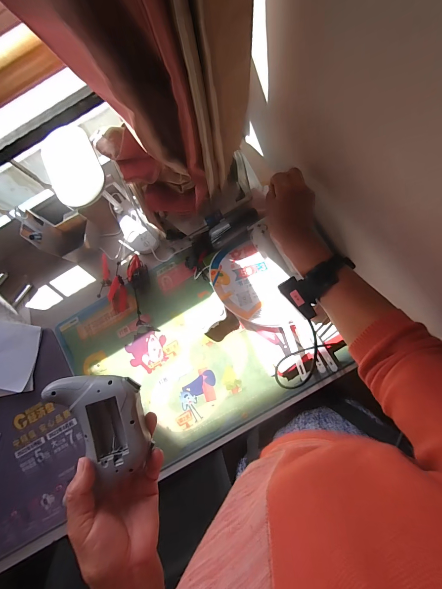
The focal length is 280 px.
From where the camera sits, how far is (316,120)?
15.32 inches

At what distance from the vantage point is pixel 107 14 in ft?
0.923

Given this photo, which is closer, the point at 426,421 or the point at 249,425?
the point at 426,421

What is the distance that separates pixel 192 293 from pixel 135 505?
1.331 feet

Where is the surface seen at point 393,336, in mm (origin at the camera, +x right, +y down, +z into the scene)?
(206, 50, 329)

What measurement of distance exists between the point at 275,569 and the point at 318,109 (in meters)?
0.490

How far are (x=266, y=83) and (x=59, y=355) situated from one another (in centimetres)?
69.8

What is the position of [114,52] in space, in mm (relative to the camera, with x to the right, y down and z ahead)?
(-118, -267, 305)

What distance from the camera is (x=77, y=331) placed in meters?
0.652

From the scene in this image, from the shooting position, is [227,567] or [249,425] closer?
[227,567]

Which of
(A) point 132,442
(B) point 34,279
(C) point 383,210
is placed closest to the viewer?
(A) point 132,442

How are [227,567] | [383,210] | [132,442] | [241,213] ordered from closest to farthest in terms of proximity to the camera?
[227,567] → [132,442] → [383,210] → [241,213]

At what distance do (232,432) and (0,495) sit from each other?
1.780 feet

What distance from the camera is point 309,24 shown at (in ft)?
1.049

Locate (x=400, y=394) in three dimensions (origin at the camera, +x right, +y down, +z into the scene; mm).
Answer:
(187, 104, 287)

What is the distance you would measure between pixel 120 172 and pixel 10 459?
0.684 m

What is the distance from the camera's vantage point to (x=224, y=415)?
59.1 centimetres

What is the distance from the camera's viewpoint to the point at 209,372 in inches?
23.79

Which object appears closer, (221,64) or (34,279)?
(221,64)

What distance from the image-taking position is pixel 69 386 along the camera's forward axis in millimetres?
301

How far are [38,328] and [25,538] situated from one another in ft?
1.465

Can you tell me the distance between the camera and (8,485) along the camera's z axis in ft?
2.035

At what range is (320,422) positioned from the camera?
52.0 centimetres
